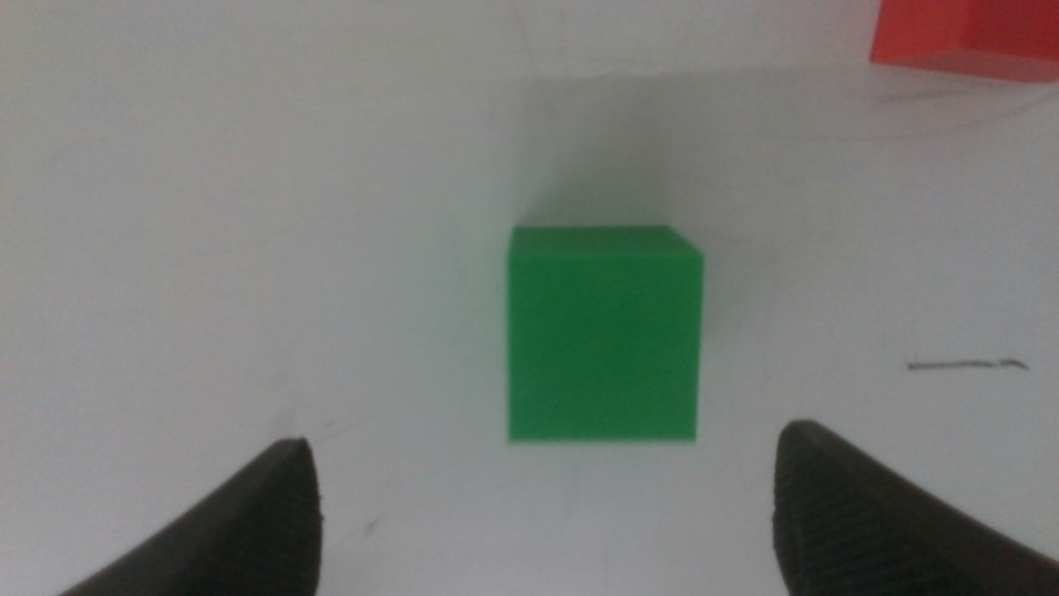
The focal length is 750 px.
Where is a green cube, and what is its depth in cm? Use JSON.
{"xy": [603, 335], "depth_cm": 18.5}
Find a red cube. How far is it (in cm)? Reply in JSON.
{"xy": [977, 32], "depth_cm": 17.7}
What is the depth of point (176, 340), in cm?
23.7
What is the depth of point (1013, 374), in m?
0.24
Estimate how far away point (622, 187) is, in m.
0.23
